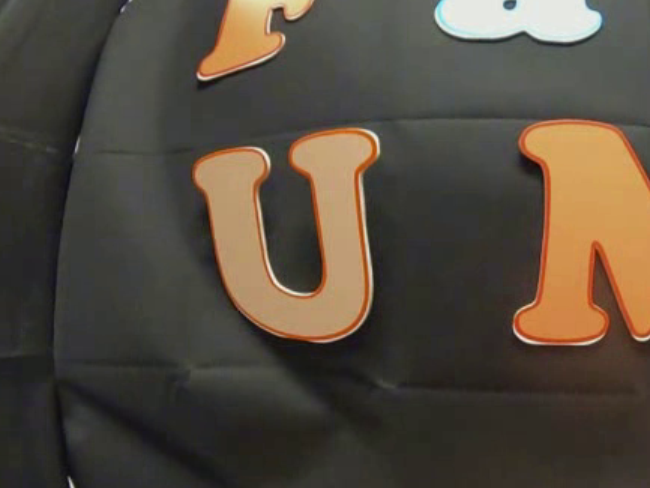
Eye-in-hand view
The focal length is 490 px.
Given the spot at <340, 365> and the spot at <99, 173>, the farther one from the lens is the spot at <99, 173>.
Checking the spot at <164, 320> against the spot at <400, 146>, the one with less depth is the spot at <400, 146>.
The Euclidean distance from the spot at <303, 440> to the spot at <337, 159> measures 0.474 m.
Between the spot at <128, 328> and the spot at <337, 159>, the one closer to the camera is the spot at <337, 159>.
